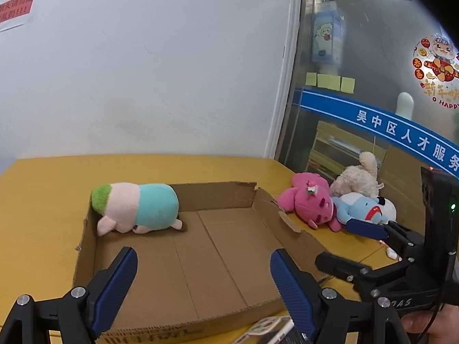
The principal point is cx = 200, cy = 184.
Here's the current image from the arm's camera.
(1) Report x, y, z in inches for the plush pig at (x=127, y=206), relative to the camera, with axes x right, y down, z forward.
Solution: (-5.8, 1.2, 15.3)
